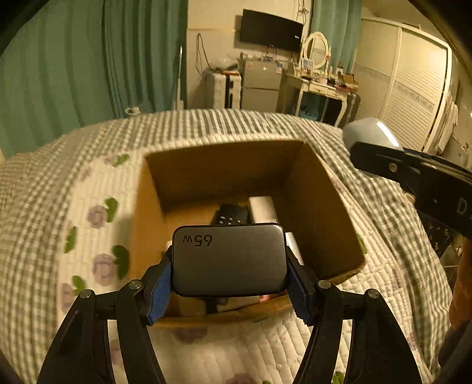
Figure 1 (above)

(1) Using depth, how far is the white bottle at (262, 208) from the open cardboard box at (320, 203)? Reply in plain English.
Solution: approx 3.4 inches
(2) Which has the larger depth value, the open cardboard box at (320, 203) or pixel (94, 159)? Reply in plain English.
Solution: Pixel (94, 159) is the more distant one.
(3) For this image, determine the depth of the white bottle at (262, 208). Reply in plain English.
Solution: That's 10.6 inches.
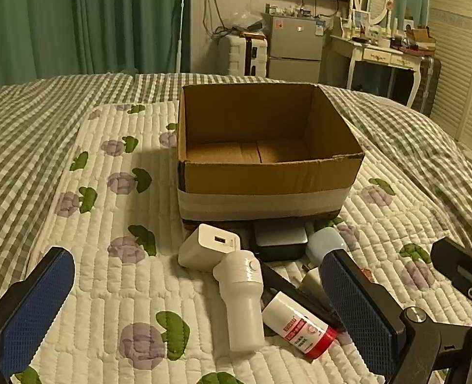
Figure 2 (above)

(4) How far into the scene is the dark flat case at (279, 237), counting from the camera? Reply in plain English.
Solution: About 14.0 inches.
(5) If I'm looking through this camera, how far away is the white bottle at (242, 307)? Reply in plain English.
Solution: 10.5 inches.
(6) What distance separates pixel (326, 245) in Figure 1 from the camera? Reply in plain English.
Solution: It's 8.0 inches away.
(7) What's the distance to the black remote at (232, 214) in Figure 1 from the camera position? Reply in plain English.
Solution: Maybe 10.1 inches.
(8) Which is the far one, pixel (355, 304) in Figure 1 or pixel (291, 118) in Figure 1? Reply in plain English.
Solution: Pixel (291, 118) in Figure 1 is farther.
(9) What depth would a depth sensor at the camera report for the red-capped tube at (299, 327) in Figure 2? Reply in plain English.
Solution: The camera is 10.4 inches from the red-capped tube at (299, 327) in Figure 2.
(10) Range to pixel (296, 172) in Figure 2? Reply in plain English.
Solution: 12.7 inches.
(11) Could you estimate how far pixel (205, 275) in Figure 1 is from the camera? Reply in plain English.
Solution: The camera is 3.6 inches from pixel (205, 275) in Figure 1.
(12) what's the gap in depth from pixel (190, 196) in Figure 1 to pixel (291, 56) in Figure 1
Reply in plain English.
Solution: It's 50.8 inches deeper.
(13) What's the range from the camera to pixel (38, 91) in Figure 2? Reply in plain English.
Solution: 23.1 inches, roughly.
